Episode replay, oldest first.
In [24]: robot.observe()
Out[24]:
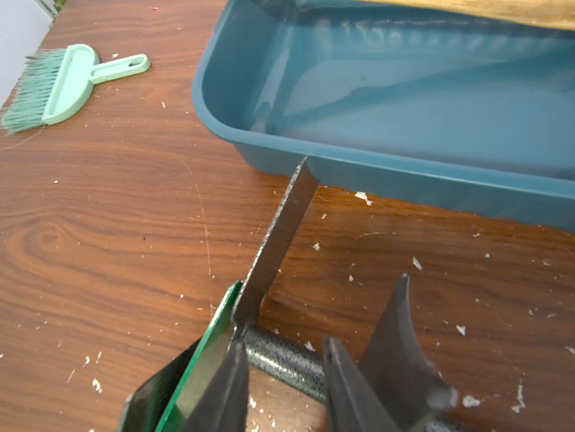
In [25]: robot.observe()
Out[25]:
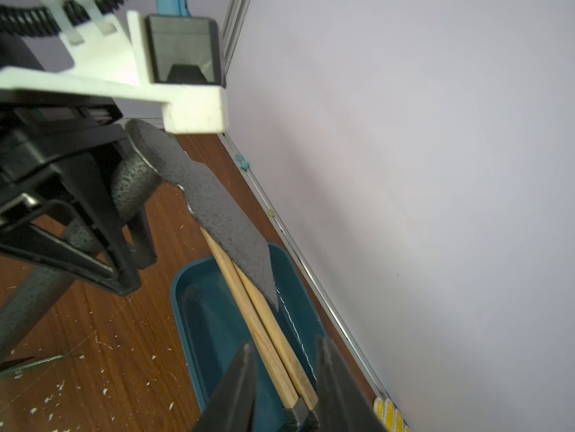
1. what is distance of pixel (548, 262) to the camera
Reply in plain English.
In this image, the depth of pixel (548, 262) is roughly 32.8 centimetres.
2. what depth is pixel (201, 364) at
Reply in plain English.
The camera sees pixel (201, 364) at a depth of 40.9 centimetres.
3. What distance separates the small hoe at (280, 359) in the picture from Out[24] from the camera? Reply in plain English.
The depth of the small hoe at (280, 359) in the picture from Out[24] is 14.3 centimetres.
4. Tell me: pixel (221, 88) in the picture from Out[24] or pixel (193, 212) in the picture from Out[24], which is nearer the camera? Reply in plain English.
The nearer to the camera, of pixel (221, 88) in the picture from Out[24] and pixel (193, 212) in the picture from Out[24], is pixel (221, 88) in the picture from Out[24].
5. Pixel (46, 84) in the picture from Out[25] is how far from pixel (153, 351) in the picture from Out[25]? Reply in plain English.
As the crow flies, pixel (153, 351) in the picture from Out[25] to pixel (46, 84) in the picture from Out[25] is 40.8 centimetres.
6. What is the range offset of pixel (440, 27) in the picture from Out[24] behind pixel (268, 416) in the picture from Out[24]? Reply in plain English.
The camera's distance to pixel (440, 27) in the picture from Out[24] is greater than its distance to pixel (268, 416) in the picture from Out[24] by 7.2 centimetres.
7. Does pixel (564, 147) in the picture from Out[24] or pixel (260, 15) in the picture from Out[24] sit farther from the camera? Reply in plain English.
Of the pair pixel (564, 147) in the picture from Out[24] and pixel (260, 15) in the picture from Out[24], the one farther out is pixel (260, 15) in the picture from Out[24].
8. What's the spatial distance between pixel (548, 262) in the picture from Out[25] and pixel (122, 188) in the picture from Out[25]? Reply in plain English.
In the real scene, pixel (548, 262) in the picture from Out[25] and pixel (122, 188) in the picture from Out[25] are separated by 47.9 centimetres, point to point.
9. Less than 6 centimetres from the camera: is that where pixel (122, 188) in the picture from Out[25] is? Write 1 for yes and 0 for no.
0
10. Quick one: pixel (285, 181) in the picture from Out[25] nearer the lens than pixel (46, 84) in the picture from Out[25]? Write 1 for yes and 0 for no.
0
